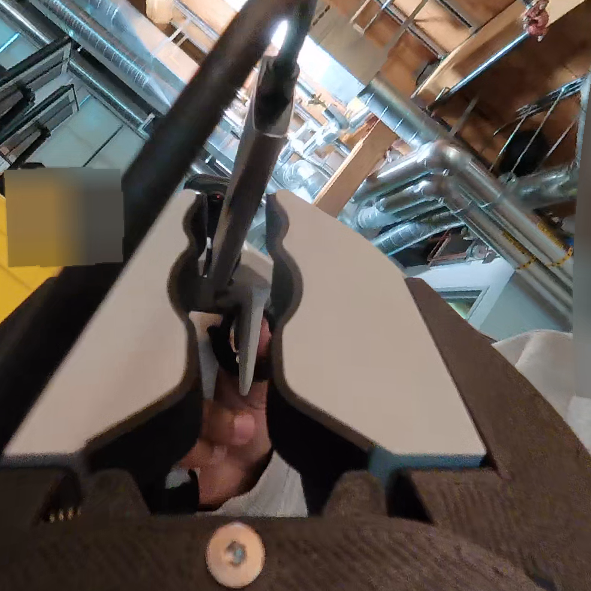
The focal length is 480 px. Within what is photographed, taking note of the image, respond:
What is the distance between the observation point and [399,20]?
324.5cm

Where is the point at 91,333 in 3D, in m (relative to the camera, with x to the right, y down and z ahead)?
(-0.035, 0.006, 0.080)

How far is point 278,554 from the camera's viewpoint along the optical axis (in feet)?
0.18

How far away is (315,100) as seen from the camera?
320.9 centimetres

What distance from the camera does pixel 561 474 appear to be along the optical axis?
2.72 inches

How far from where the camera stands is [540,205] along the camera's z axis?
2971 millimetres

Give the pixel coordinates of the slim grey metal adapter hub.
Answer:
(244, 199)

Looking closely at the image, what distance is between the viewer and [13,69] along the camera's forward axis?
3.390ft

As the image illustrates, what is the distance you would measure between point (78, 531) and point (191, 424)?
0.080 feet

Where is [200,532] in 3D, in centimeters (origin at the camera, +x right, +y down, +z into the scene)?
(-1.1, 2.5, 5.5)

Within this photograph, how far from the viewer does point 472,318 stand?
11.521 ft

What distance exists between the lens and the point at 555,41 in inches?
110.14
